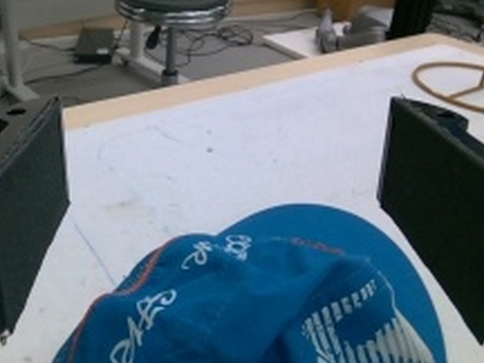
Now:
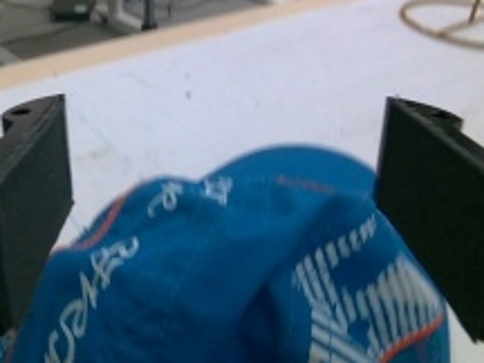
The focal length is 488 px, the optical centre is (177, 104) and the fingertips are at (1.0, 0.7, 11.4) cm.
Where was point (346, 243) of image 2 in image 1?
[349, 301]
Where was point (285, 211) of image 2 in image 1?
[298, 272]
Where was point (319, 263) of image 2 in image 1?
[325, 318]
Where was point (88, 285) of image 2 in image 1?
[135, 327]
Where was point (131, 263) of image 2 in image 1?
[170, 310]
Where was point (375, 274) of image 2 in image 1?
[374, 330]
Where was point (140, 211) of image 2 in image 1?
[175, 266]
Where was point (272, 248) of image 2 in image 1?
[286, 304]
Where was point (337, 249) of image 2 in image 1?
[341, 307]
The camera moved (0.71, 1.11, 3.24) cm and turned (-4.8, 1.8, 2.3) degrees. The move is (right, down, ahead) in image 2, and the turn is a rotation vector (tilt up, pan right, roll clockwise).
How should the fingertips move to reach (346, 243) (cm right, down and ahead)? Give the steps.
Same point in image 1: (349, 301)
Lens distortion: small
With the camera's turn undone = (349, 301) rotated by (4.8, -1.8, -2.3) degrees = (334, 247)
Shift in x = 334 - 346 = -12 px
Pixels from centre = 334 - 177 = 157 px
Depth = (focal length · move right - pixels from centre · move ahead) / shift = (488 · 0.71 - 157 · 3.24) / (-12) = (346.48 - 508.68) / (-12) = -162.2 / (-12) = 13.5 cm
Right of the camera = (x - centre x) · depth / focal length = (346 - 177) · 13.5 / 488 = 4.7 cm
Down from the camera = (y - centre y) · depth / focal length = (243 - 104) · 13.5 / 488 = 3.8 cm
From the fingertips = (right, down, depth) - fingertips = (4.7, 3.8, 13.5) - (1.0, 0.7, 11.4) = (3.7, 3.1, 2.1) cm
Would the fingertips close on that exact spot? no
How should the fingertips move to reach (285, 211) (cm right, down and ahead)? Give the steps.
Same point in image 1: (298, 272)
Lens distortion: small
With the camera's turn undone = (298, 272) rotated by (4.8, -1.8, -2.3) degrees = (285, 222)
Shift in y = 222 - 211 = 11 px
Pixels from centre = 222 - 104 = 118 px
Depth = (focal length · move down - pixels from centre · move ahead) / shift = (488 · 1.11 - 118 · 3.24) / 11 = (541.68 - 382.32) / 11 = 159.36 / 11 = 14.5 cm
Right of the camera = (x - centre x) · depth / focal length = (285 - 177) · 14.5 / 488 = 3.2 cm
Down from the camera = (y - centre y) · depth / focal length = (211 - 104) · 14.5 / 488 = 3.2 cm
From the fingertips = (right, down, depth) - fingertips = (3.2, 3.2, 14.5) - (1.0, 0.7, 11.4) = (2.2, 2.5, 3.1) cm
Would the fingertips close on that exact spot? no
